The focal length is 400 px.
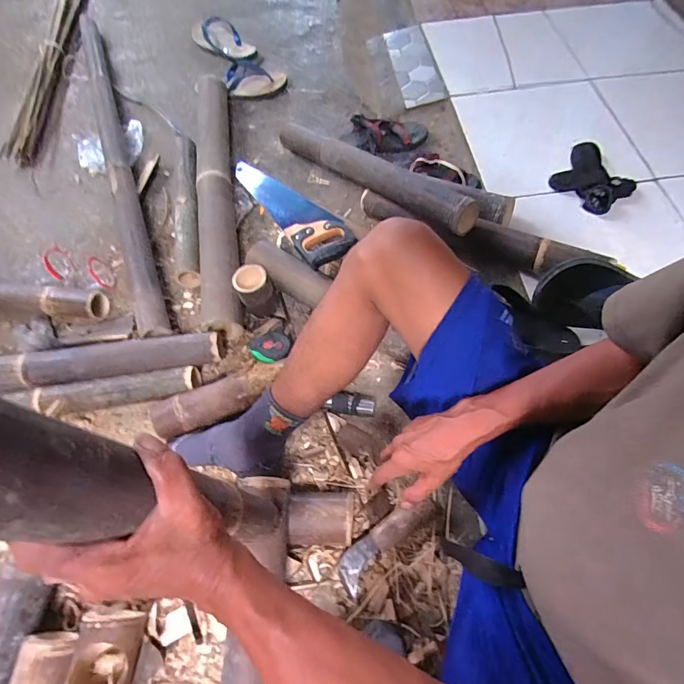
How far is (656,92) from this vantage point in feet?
3.665

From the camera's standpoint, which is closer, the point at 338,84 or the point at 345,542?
the point at 345,542

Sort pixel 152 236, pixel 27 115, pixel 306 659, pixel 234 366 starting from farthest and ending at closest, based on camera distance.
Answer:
1. pixel 27 115
2. pixel 152 236
3. pixel 234 366
4. pixel 306 659

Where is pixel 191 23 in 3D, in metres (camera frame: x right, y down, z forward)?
(-0.503, -1.073, 1.416)

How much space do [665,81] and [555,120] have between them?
33.8cm

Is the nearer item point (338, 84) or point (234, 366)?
point (234, 366)

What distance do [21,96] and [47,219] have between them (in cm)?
44.2

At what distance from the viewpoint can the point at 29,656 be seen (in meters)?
0.536

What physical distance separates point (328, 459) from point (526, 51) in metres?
1.261

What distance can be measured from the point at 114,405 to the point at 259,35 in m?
1.337

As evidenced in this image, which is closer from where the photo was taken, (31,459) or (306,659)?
(31,459)

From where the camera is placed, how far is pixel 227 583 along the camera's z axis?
0.959ft

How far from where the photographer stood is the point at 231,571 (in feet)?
0.960

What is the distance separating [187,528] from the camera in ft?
0.933

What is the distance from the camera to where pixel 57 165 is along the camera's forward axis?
1135 mm

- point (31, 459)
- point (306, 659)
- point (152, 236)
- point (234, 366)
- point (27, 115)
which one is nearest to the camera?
point (31, 459)

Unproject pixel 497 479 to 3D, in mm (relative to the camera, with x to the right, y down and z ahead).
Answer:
(193, 170, 471)

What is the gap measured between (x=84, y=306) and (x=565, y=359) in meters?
0.898

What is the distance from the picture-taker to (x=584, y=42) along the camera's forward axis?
43.58 inches

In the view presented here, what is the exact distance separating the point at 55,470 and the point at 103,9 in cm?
199.1

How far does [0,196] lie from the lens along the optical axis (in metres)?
1.059

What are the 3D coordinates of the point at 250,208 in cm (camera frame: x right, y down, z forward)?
(-22.8, -33.7, 103.3)

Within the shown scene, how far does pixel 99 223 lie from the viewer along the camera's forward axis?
1.005 m
